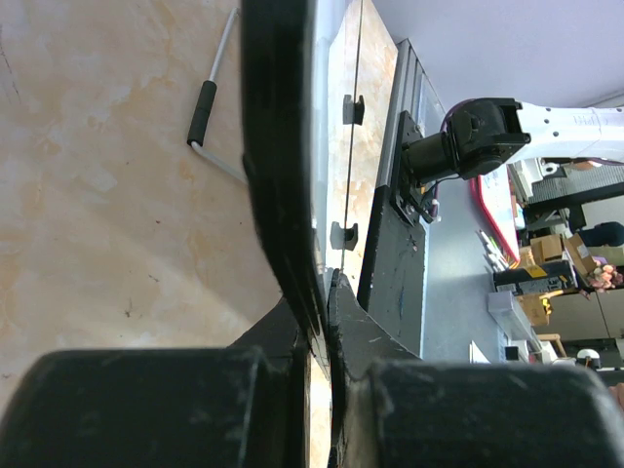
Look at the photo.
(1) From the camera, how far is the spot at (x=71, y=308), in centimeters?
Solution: 17.3 cm
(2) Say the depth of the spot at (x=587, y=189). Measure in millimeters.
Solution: 2691 mm
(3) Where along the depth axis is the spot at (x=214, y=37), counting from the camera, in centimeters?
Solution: 28.8 cm
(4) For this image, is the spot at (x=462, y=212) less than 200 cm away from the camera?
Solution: Yes
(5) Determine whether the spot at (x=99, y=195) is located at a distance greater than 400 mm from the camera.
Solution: No
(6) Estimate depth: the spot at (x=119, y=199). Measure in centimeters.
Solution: 20.2 cm
